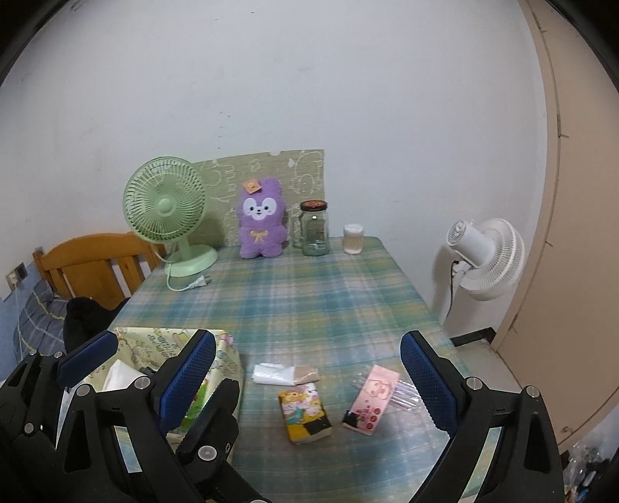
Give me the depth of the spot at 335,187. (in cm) Looks like 68.3 centimetres.
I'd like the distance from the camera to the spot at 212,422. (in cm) It's roughly 7.6 centimetres from the lens.
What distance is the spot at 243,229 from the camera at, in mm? 634 millimetres from the camera.
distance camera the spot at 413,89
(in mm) 529 millimetres from the camera.
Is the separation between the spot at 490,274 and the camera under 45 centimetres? no
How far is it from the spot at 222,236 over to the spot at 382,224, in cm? I'd say 52.1 centimetres.
